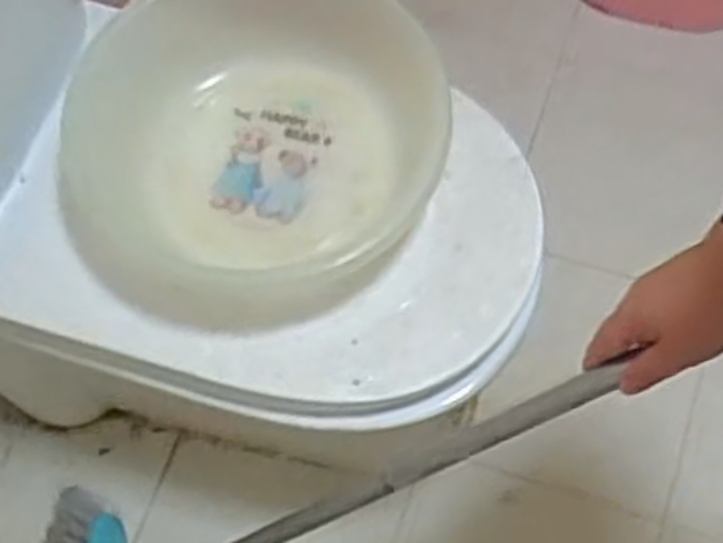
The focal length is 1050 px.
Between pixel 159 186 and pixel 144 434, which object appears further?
pixel 144 434

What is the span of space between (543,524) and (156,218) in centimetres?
62.8

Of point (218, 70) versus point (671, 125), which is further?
point (671, 125)

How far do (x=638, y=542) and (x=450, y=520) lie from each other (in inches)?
8.98

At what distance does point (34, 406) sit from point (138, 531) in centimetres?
20.3

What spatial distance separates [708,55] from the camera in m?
1.51

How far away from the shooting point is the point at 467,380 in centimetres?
91.5

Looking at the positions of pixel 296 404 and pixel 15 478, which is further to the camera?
pixel 15 478

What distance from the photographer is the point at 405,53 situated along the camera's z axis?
1013 mm

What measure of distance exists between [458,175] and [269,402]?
0.26 metres

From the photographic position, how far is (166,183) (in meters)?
0.96

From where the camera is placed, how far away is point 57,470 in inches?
53.50

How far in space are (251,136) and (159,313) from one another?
7.44 inches

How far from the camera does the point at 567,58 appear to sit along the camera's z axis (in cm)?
153.2

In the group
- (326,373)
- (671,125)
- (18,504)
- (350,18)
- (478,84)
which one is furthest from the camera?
(478,84)

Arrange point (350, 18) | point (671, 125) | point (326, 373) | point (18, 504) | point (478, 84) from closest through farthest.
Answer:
point (326, 373), point (350, 18), point (18, 504), point (671, 125), point (478, 84)

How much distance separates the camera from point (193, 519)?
1342mm

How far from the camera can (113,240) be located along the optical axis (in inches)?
34.88

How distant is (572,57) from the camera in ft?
5.02

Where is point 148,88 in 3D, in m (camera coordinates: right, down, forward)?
(-0.186, -0.160, 0.944)

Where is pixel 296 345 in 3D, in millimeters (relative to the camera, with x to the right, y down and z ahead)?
(-55, 64, 904)

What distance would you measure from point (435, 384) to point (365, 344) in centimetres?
6.9

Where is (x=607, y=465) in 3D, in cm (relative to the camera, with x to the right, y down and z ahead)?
(30.0, 23.6, 126.3)
